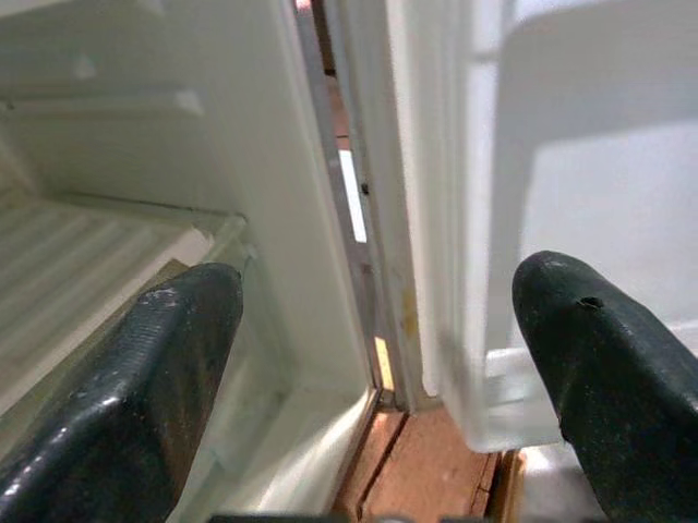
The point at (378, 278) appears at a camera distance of 368 mm.
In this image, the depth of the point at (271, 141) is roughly 310 mm.
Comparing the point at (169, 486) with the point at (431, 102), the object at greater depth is the point at (431, 102).
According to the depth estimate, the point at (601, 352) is 69 mm from the camera.
